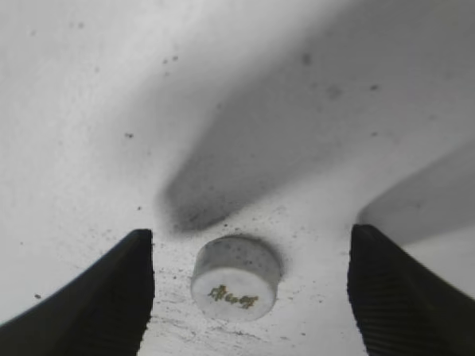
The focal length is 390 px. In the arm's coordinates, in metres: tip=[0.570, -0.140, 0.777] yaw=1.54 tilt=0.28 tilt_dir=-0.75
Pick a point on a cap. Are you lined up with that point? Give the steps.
Cap: at (236, 277)
Going straight down, the gripper lands at: (253, 255)
Gap right in the picture ≈ -0.005 m
Gap up in the picture ≈ -0.007 m
Picture right, in the arm's axes = (cos(yaw), sin(yaw)) = (cos(1.54), sin(1.54)) = (0.031, 1.000)
Picture up, in the arm's axes = (-sin(yaw), cos(yaw)) = (-1.000, 0.031)
Move = gap right × picture right + gap up × picture up = -0.005 × (0.031, 1.000) + (-0.007) × (-1.000, 0.031) = (0.007, -0.005) m
Goal = tip + move = (0.570, -0.140) + (0.007, -0.005) = (0.577, -0.145) m
Length of the move = √(0.007² + (-0.005)²) = 0.009 m
Lined up (within 0.02 m)? 0.009 < 0.02, so yes
